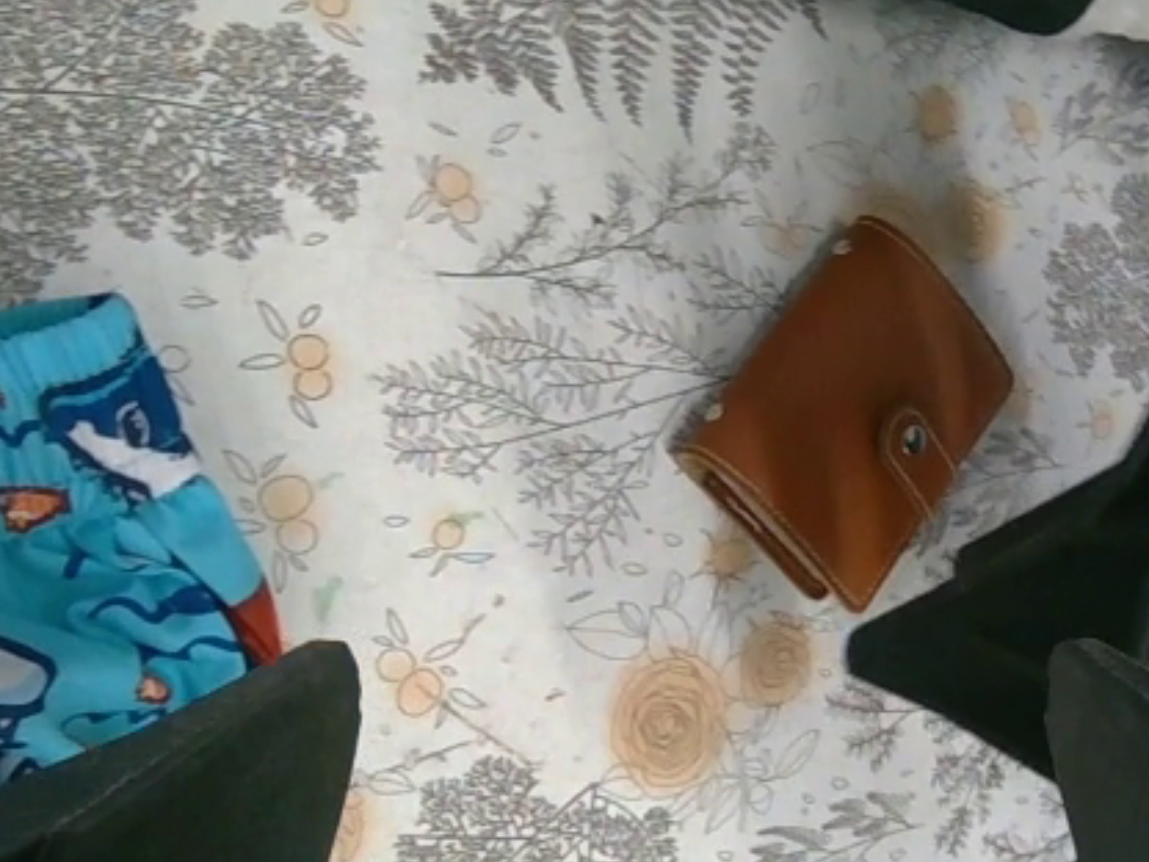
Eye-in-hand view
Is the 0.04 m opening of the gripper wide enough for the wallet?
A. Yes B. No
B
Would moving the wallet left or right bring it to the horizontal centre of the image?
A. right B. left
B
